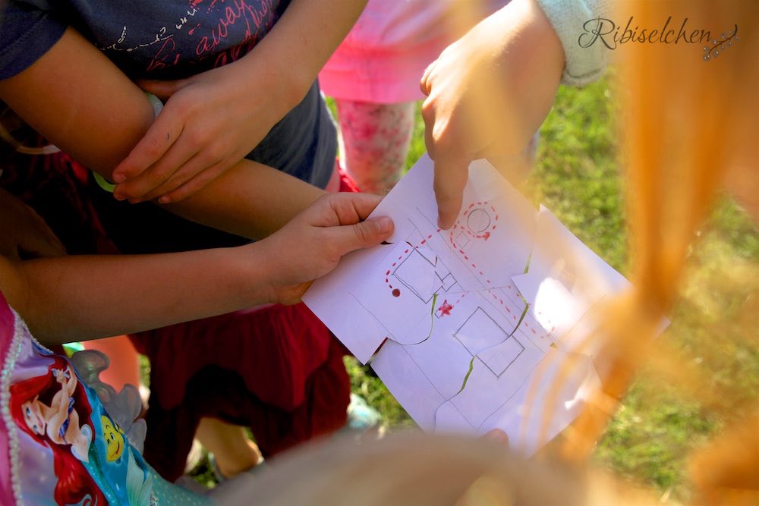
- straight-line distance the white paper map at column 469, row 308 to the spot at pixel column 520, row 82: 187 millimeters
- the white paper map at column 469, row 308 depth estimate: 739 millimeters
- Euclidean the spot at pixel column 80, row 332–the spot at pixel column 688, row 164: 483 millimeters
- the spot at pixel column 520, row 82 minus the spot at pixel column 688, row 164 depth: 238 millimeters
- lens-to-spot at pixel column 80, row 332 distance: 726 millimeters
